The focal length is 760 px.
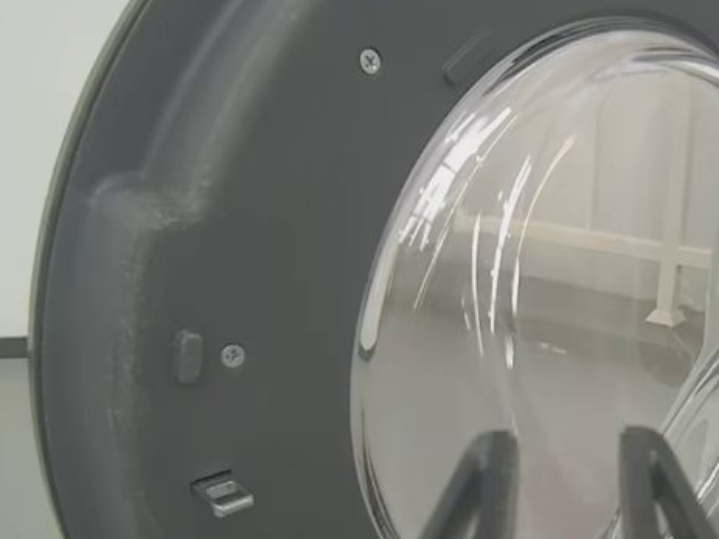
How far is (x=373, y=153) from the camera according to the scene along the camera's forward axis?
0.911 feet

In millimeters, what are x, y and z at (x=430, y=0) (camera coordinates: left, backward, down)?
(-26, -279, -92)

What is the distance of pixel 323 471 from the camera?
286mm

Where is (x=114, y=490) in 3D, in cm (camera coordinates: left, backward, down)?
(7.4, -25.2, 6.9)

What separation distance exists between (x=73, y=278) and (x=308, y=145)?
80 millimetres

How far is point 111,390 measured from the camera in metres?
0.248

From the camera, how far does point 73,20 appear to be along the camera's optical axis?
164.7 cm

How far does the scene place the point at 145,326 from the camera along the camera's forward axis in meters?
0.248

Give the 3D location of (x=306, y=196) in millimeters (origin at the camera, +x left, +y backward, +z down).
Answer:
(15, -268, -23)

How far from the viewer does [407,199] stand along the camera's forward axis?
0.286m

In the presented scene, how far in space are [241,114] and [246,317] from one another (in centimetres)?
6.3

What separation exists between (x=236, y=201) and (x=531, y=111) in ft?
0.383

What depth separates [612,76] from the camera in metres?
0.307

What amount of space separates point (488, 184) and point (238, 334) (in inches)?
4.15

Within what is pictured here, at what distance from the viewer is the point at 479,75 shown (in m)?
0.295

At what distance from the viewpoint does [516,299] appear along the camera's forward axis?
0.956ft
